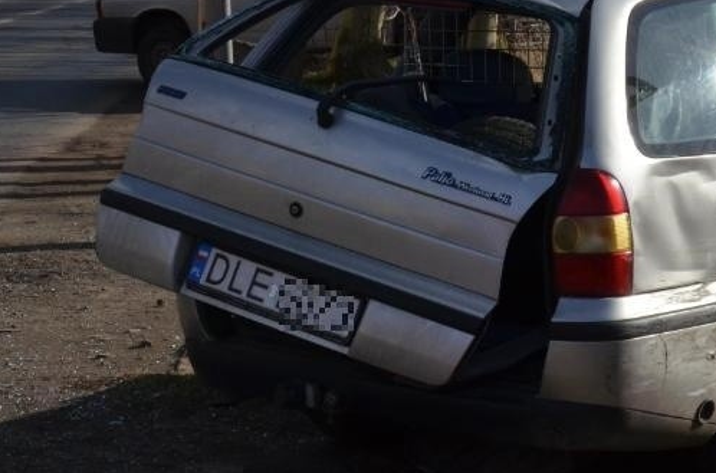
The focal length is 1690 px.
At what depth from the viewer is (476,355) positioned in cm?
455

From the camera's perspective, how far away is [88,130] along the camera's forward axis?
1523cm

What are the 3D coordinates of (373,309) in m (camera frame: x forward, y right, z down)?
(4.57, 0.04, 0.20)

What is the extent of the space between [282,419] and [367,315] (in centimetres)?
153

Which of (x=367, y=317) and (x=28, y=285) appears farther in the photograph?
(x=28, y=285)

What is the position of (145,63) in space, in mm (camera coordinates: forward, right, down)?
(18070, -2261, -1841)

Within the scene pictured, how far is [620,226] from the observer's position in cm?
434

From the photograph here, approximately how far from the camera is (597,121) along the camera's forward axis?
14.4 feet

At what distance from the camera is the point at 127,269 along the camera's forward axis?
512 cm

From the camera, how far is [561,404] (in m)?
4.41

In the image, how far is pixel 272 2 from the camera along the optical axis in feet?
17.4

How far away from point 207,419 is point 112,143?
8.60 m

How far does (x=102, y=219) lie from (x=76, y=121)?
10.9 meters

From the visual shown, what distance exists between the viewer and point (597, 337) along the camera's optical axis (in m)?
4.33

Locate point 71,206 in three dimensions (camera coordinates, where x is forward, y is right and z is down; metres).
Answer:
(10.87, -1.83, -0.19)

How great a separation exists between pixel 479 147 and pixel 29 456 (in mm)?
2054

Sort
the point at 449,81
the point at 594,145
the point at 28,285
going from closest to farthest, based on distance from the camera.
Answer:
the point at 594,145 → the point at 449,81 → the point at 28,285

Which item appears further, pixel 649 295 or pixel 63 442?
pixel 63 442

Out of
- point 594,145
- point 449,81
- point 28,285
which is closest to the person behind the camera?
point 594,145

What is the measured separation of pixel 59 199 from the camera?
11213 millimetres

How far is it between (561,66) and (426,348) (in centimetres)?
84

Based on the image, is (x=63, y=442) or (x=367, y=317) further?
(x=63, y=442)

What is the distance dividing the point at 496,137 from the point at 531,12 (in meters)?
0.37
